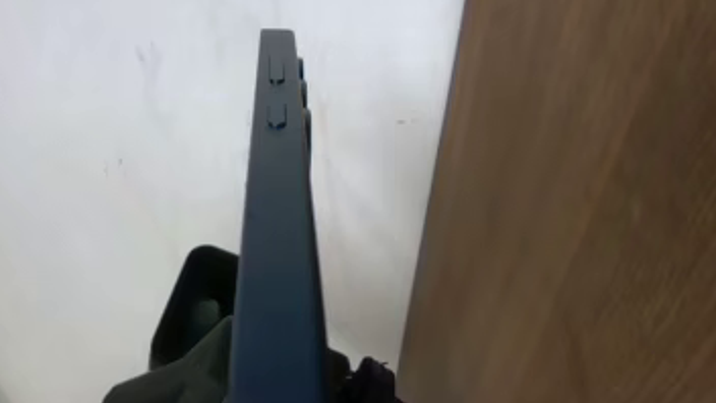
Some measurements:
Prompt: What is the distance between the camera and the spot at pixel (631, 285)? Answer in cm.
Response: 35.5

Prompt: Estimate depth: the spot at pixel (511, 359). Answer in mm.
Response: 488

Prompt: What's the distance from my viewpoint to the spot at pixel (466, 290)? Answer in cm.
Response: 52.6

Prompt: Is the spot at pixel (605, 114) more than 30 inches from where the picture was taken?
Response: No

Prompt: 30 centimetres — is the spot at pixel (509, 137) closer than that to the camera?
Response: No

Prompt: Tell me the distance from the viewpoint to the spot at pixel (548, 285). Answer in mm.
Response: 424

